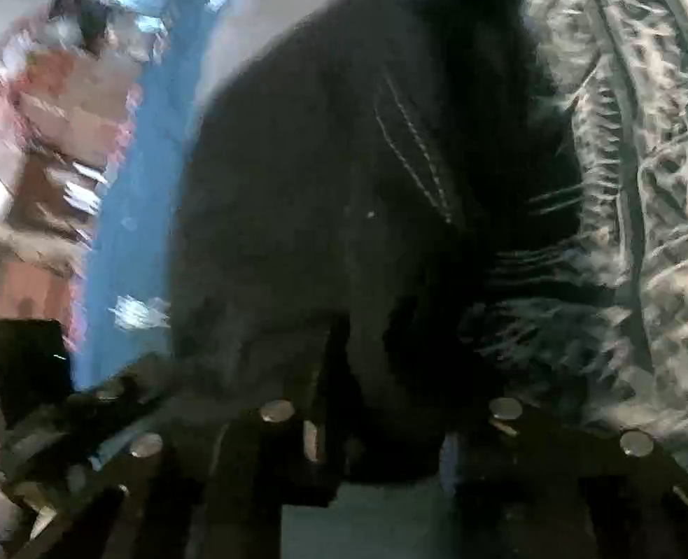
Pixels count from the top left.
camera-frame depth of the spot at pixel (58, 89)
143.5 centimeters.

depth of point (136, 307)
40.4 centimeters.

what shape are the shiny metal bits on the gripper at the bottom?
small and round

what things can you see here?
black fabric, patterned grayish cloth, a blue strip, gripper parts, blurry background stuff

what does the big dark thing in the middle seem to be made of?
it looks like it's made of black fabric with some light stitching on it.

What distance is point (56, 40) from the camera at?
150.0 centimeters.

